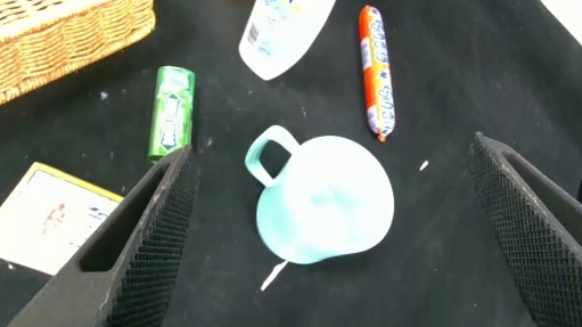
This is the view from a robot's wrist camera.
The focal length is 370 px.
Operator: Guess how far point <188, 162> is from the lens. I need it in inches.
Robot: roughly 4.4in
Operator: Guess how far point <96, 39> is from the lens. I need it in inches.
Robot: roughly 11.5in
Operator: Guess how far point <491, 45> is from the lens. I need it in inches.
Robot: roughly 20.9in
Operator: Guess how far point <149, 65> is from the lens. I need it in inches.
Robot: roughly 12.7in
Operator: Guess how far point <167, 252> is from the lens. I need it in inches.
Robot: roughly 3.7in
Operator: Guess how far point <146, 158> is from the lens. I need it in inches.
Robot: roughly 11.6in
